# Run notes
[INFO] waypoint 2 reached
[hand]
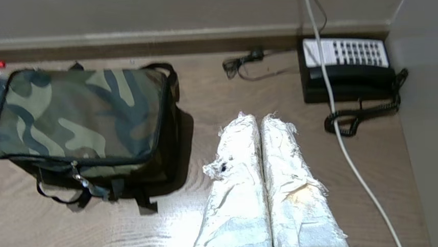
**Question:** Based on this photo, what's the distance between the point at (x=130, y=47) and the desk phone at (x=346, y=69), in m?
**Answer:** 0.533

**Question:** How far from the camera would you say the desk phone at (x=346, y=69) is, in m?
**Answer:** 0.746

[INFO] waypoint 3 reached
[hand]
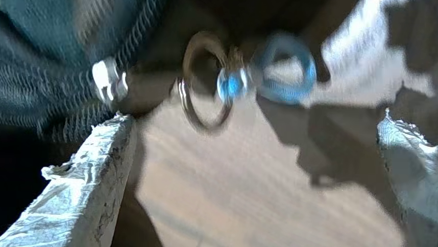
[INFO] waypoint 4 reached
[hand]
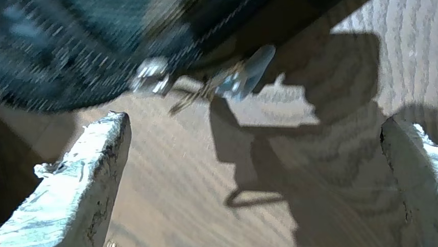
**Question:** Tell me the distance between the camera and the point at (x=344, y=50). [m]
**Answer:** 0.229

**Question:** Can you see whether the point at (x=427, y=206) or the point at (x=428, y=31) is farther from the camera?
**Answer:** point at (x=428, y=31)

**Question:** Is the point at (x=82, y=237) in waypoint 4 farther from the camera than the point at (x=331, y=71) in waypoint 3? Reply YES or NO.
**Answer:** NO

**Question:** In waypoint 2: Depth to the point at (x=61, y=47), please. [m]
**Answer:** 0.863

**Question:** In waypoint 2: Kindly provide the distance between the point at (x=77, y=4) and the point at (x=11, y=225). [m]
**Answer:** 0.506

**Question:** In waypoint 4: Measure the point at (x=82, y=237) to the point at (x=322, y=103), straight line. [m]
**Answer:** 0.201

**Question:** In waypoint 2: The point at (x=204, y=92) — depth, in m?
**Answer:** 0.834

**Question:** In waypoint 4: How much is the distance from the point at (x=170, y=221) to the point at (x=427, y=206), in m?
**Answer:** 0.248

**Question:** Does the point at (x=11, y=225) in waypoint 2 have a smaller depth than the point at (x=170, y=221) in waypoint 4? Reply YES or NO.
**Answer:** NO

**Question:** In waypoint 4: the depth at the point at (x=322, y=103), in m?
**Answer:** 0.243

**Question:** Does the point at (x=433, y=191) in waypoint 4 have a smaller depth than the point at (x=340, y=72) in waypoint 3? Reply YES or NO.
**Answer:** YES

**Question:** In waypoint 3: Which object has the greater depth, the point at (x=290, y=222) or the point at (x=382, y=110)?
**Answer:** point at (x=290, y=222)

